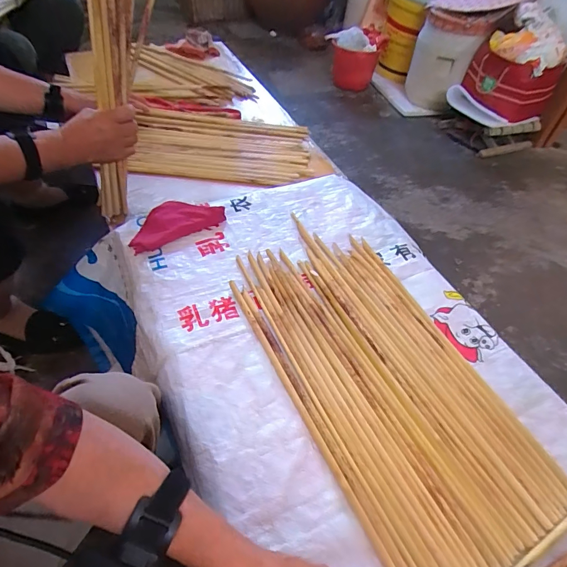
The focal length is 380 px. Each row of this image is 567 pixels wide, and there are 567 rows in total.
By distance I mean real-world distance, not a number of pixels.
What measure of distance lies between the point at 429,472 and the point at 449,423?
7.1cm

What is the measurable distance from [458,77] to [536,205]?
548 millimetres

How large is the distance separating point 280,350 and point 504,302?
29.50 inches

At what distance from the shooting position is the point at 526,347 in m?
0.922

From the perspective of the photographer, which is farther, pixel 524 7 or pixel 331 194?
pixel 524 7

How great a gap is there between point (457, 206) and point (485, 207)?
0.297 ft

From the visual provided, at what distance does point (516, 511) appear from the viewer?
413 mm

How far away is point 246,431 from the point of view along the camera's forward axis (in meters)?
0.458

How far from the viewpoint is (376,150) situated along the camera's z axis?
55.38 inches

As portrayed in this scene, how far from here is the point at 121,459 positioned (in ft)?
0.975

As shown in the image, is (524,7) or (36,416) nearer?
(36,416)

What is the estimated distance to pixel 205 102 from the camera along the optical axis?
1.090 metres

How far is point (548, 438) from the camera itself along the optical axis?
0.475 metres

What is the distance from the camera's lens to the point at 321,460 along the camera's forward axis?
44.2cm

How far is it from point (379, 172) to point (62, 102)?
951mm

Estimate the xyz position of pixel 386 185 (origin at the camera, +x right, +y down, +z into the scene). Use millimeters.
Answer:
(350, -333, 1289)

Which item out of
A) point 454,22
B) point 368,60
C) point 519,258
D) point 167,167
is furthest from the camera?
point 368,60

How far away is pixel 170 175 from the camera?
85.9cm

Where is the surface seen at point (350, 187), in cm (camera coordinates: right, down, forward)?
(14.1, -20.0, 79.8)

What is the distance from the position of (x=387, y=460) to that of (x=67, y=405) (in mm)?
342

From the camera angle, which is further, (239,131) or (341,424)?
(239,131)

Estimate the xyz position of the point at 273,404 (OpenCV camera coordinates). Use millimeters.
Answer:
(-13, 153, 484)

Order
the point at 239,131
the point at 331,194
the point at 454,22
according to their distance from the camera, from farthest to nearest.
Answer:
the point at 454,22 > the point at 239,131 > the point at 331,194
